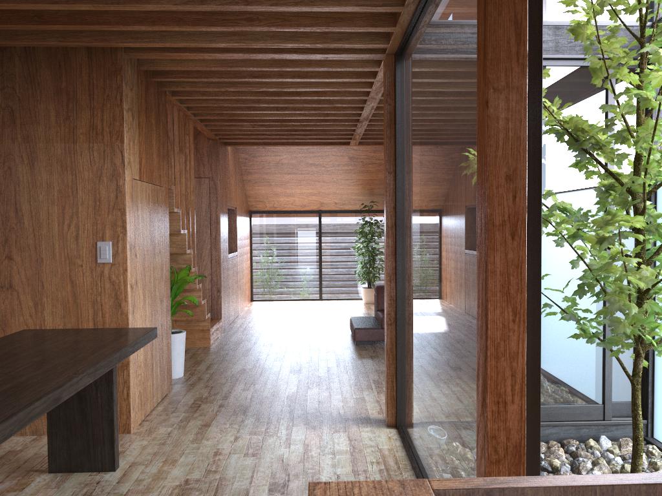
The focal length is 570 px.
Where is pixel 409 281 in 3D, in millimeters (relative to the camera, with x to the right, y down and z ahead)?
(382, 169, 3170)

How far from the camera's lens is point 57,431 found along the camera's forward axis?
2.92m

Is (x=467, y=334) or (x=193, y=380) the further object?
(x=193, y=380)

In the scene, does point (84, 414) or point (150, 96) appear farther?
point (150, 96)

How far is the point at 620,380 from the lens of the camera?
3.69 meters

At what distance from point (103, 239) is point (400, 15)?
6.97 feet

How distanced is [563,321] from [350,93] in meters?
2.39

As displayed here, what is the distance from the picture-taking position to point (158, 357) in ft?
13.4

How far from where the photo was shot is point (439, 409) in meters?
2.42

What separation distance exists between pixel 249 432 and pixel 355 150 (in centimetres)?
563

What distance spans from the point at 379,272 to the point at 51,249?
6.26m

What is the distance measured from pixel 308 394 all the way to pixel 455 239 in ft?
8.26

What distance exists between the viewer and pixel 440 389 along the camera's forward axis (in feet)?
7.85

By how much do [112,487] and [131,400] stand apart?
31.1 inches

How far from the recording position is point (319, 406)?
399cm

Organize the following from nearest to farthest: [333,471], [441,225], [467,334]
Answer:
[467,334], [441,225], [333,471]

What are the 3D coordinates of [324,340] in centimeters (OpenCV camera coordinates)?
(-18, 99, 634)

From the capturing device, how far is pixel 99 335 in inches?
112

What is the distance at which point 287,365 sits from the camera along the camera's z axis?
5.21 meters

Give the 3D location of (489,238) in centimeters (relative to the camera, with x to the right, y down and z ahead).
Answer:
(37, -3, 143)

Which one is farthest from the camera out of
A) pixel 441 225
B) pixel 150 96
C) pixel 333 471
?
pixel 150 96

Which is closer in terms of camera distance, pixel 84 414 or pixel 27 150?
pixel 84 414

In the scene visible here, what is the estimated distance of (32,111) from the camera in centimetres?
339
